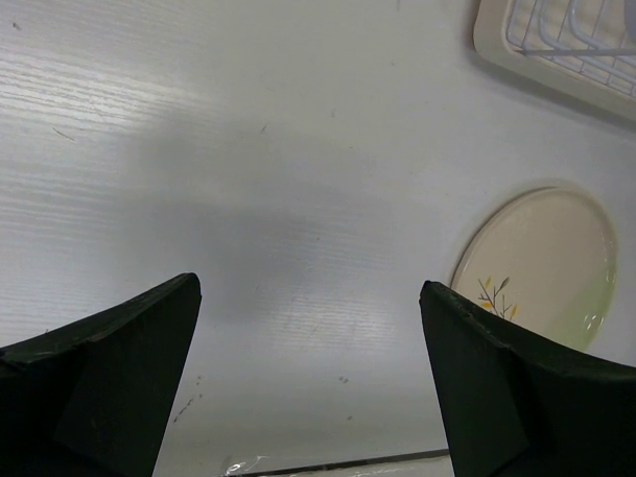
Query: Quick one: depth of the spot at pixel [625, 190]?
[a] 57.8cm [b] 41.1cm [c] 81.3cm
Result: b
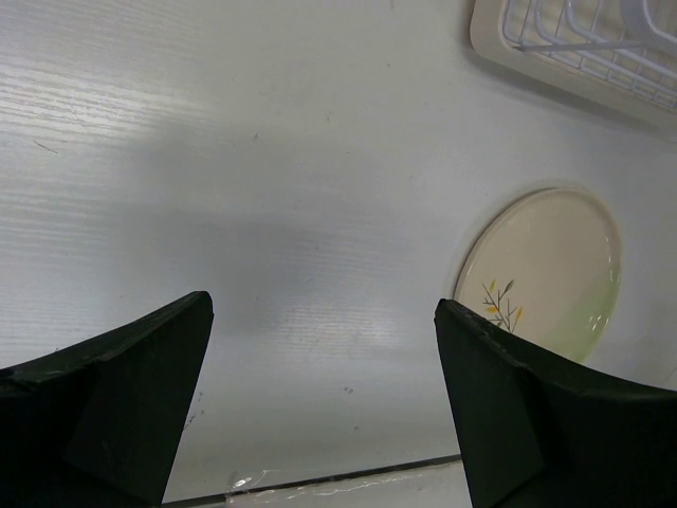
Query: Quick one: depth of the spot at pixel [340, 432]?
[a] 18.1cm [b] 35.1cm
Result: b
